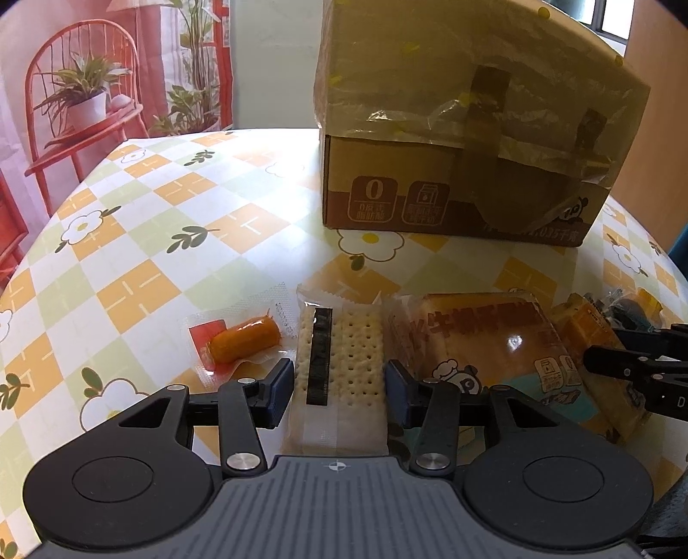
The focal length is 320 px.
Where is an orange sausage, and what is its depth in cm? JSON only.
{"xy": [256, 334], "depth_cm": 17.6}
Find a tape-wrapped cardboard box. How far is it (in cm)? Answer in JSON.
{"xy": [493, 119], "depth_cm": 18.6}
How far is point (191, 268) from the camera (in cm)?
22.5
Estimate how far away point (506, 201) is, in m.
0.23
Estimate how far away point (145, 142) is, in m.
0.41
